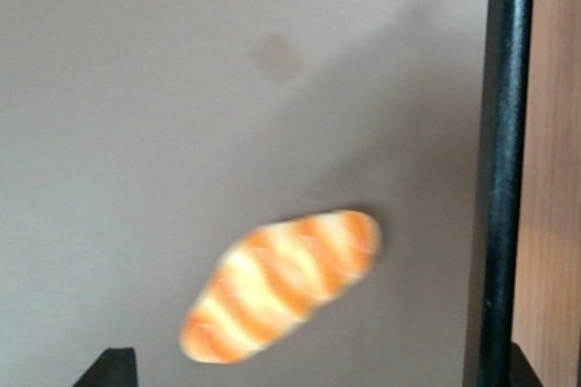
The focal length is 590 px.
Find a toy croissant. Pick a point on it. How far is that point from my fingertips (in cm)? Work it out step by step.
Where the fingertips would meet: at (306, 327), depth ≈ 16.3 cm
Toy croissant: at (279, 283), depth ≈ 37.8 cm
Forward = object depth - fingertip depth = 37.8 - 16.3 = 21.5 cm
Right of the fingertips ≈ -3.3 cm
Down from the fingertips ≈ 4.0 cm
Distance = √(forward² + right² + down²) = √(21.5² + (-3.3)² + 4.0²) = 22.1 cm
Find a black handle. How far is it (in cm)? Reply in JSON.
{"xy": [505, 178], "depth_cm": 12.6}
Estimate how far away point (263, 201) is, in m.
0.387
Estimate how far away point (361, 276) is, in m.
0.389
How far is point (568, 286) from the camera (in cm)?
16.8
